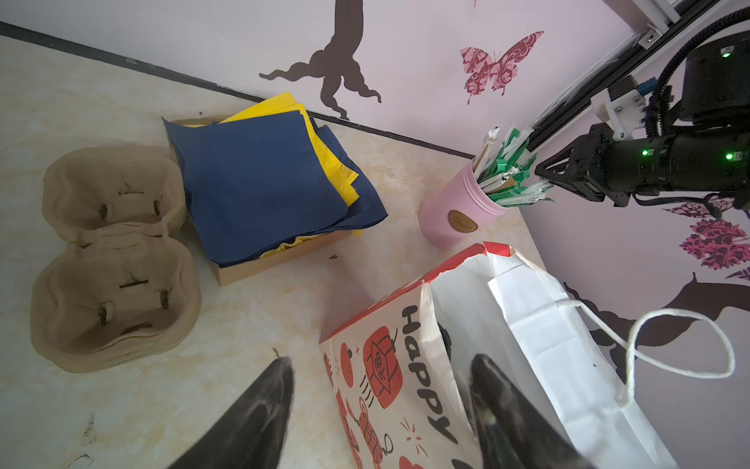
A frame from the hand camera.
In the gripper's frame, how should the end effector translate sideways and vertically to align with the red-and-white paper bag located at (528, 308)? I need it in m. 0.130 to the right, then 0.074 down
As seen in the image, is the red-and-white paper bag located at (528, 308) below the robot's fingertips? no
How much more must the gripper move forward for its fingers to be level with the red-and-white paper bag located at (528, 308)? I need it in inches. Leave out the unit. 4.2
